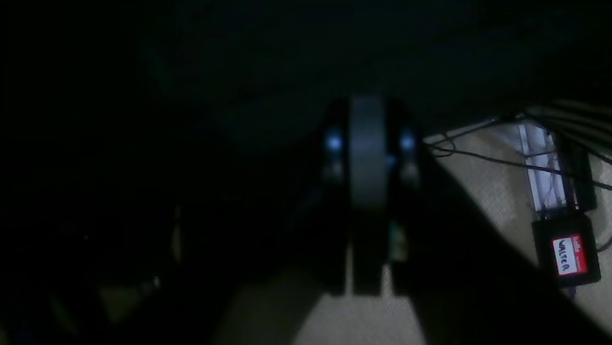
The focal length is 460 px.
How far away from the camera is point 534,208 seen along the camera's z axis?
2.794 feet

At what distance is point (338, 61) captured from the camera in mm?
168

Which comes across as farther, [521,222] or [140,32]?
[521,222]

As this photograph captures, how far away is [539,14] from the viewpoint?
15.2 centimetres

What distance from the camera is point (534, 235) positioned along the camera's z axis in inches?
33.84

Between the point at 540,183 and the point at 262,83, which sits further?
the point at 540,183

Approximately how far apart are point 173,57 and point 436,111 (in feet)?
0.33

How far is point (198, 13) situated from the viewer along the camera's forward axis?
174 millimetres

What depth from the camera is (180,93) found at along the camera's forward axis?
182mm

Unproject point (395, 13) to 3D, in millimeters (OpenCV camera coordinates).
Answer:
(32, -57, 161)

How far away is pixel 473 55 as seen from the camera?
160 mm

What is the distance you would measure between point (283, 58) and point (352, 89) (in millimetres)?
28

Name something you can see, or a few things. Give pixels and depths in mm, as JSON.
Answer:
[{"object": "labelled power adapter", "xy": [566, 254], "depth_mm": 839}]

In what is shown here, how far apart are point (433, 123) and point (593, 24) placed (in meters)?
0.07

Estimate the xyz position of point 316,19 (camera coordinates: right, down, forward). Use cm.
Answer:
(0.4, -5.6, 16.7)

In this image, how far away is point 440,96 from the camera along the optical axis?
0.17 metres

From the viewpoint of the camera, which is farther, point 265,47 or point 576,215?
point 576,215

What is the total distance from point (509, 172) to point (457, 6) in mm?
770
